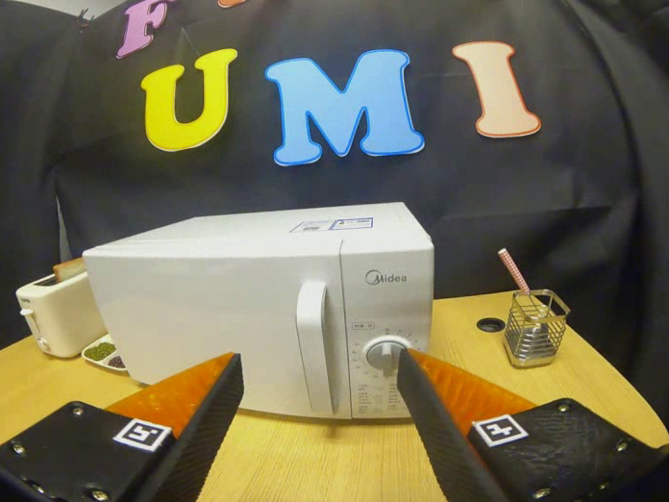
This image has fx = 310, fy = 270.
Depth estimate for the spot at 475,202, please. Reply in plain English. Measured from the camera, the spot at 475,202 is 628 mm away.
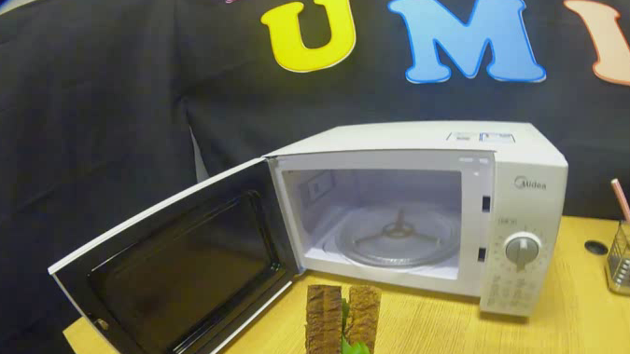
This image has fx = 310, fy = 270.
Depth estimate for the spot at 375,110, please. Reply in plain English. Measured from the camera, the spot at 375,110 is 794 mm away.
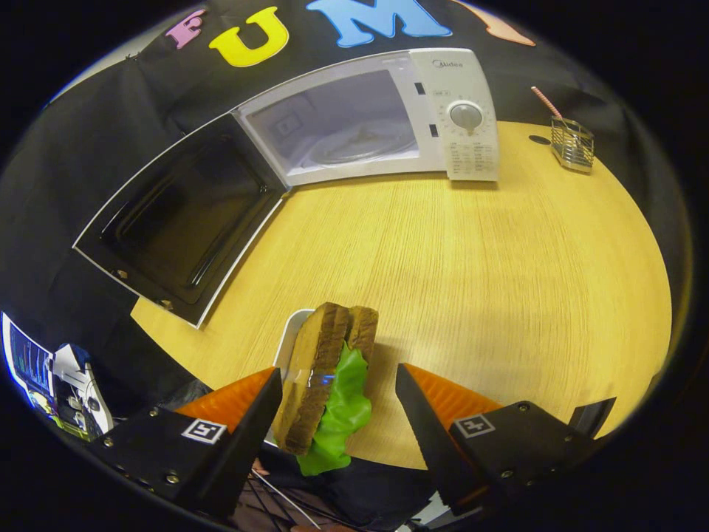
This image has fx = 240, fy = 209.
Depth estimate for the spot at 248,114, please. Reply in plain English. Measured from the camera, the spot at 248,114 is 309 mm away.
